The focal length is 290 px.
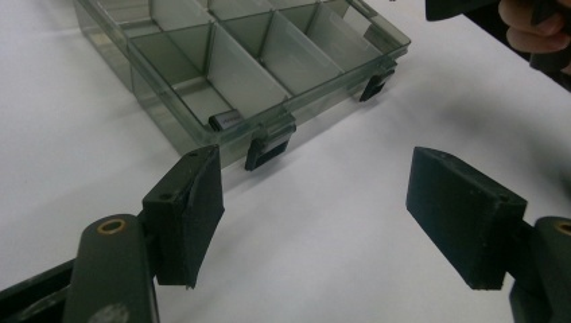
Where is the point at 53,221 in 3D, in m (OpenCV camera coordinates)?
(-0.096, 0.025, 0.120)

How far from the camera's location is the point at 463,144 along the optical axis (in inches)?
9.95

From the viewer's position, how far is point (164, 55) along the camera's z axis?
15.4 centimetres

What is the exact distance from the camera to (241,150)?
0.154m

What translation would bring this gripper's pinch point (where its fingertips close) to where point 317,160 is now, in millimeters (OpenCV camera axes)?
(10, -2, 74)

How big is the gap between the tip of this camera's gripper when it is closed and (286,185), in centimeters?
5.8

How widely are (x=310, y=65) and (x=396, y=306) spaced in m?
0.148

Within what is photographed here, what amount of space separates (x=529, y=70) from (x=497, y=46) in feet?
0.177

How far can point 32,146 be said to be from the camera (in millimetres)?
133

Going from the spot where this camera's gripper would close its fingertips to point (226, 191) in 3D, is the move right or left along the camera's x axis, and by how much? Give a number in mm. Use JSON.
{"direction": "left", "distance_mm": 40}

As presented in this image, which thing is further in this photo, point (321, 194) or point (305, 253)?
point (321, 194)

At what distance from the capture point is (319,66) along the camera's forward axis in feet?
0.605

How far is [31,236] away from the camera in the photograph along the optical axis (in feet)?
0.375

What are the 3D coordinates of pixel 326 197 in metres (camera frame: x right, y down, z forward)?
(0.024, 0.021, 0.173)

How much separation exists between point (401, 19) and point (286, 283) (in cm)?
34.6

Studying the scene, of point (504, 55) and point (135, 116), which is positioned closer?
point (135, 116)

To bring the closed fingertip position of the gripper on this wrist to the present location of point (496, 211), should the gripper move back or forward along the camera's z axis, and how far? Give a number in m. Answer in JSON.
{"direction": "back", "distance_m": 0.054}

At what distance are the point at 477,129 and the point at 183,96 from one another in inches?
10.29

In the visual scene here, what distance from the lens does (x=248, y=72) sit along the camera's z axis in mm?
159

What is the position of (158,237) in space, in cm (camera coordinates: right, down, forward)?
(-3.0, 1.8, 6.9)

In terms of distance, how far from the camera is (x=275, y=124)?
0.143m

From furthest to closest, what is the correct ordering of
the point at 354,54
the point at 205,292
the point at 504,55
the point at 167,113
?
the point at 504,55, the point at 354,54, the point at 167,113, the point at 205,292

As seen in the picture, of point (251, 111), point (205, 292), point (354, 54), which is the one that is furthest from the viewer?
point (354, 54)

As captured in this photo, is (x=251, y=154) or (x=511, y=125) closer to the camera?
(x=251, y=154)

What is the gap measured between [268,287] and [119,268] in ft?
0.303

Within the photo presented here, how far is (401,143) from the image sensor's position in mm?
224

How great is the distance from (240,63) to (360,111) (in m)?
0.108
